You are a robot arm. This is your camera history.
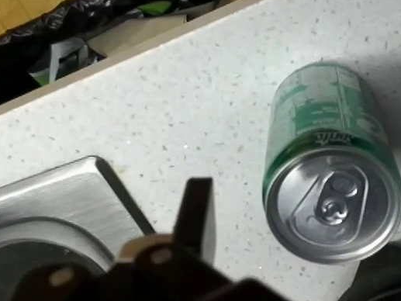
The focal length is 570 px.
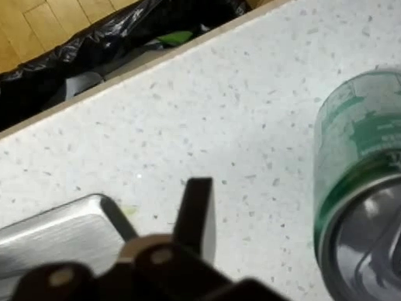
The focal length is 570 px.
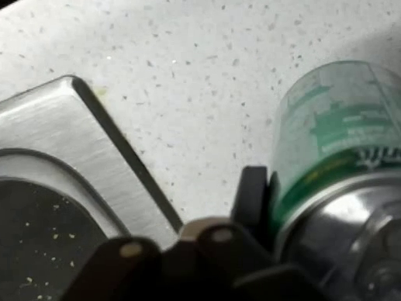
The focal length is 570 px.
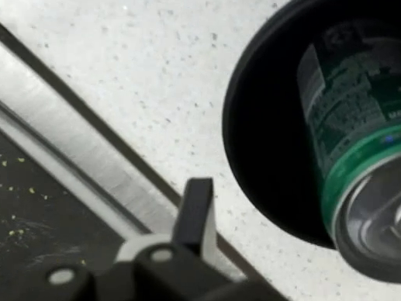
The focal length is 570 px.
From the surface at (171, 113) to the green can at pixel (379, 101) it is 5 inches.
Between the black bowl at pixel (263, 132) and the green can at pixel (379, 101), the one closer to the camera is the green can.
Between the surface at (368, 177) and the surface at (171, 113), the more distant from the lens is the surface at (171, 113).
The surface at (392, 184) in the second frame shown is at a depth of 6 inches.
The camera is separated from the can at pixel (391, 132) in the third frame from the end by 7 inches.
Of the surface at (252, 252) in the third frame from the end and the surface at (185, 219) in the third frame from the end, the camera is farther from the surface at (252, 252) in the third frame from the end.
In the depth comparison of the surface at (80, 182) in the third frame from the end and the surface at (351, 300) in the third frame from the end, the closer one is the surface at (351, 300) in the third frame from the end.
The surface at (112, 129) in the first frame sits 13 inches from the camera.
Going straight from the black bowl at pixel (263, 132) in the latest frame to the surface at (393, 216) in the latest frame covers 3 inches.
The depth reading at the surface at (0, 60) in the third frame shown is 12 inches.
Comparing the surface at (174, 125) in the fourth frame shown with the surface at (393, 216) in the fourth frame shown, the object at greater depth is the surface at (174, 125) in the fourth frame shown.
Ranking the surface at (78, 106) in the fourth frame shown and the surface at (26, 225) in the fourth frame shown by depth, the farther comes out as the surface at (26, 225) in the fourth frame shown.
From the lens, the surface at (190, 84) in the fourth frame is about 11 inches away.
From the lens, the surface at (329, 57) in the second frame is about 9 inches away.
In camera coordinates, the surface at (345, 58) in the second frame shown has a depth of 9 inches.
